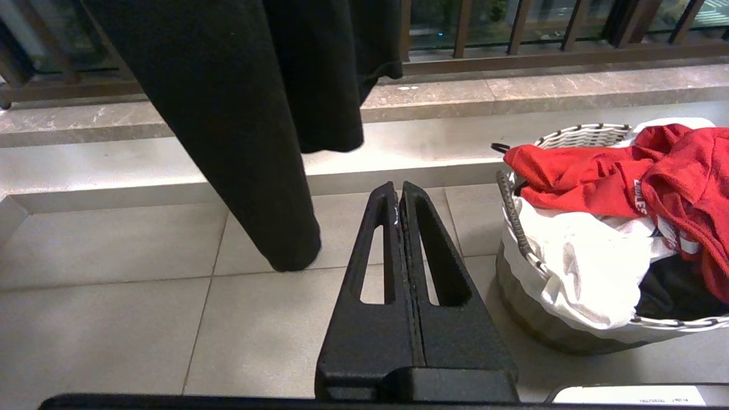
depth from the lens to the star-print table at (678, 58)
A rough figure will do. Can't see any star-print table
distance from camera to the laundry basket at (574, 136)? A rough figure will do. 0.66 m
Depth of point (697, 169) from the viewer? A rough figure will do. 0.49 m
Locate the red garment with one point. (598, 176)
